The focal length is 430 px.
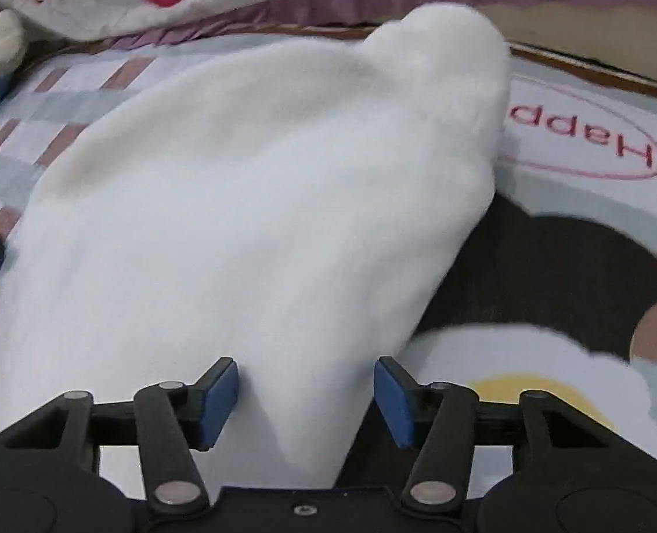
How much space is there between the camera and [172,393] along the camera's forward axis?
92 mm

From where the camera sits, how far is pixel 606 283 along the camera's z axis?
210mm

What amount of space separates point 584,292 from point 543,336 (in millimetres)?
37

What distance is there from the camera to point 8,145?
50.5 cm

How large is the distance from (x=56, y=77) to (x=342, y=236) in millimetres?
697

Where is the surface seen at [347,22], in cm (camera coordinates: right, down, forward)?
(2.3, -24.8, 39.3)

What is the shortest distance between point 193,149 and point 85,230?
0.074 metres

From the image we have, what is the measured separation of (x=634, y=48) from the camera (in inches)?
10.15

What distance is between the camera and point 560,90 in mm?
293

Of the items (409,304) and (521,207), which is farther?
(521,207)

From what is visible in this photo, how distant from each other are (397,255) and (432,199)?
0.096 feet

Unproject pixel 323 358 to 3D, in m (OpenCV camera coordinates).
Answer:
(-0.002, 0.032, 0.148)

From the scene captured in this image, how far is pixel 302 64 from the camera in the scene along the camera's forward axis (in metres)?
0.188

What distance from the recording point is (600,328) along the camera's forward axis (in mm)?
198

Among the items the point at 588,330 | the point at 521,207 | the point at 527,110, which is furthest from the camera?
the point at 527,110

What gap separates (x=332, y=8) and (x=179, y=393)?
416 millimetres

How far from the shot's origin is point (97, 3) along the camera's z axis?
1.723 ft

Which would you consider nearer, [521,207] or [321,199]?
[321,199]

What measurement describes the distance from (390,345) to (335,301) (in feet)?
0.088

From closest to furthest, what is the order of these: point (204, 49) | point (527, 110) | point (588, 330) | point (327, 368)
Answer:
point (327, 368) → point (588, 330) → point (527, 110) → point (204, 49)

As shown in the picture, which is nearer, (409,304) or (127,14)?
(409,304)

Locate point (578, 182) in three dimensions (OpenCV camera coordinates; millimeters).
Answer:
(164, -54, 247)

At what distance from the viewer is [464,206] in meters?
0.177
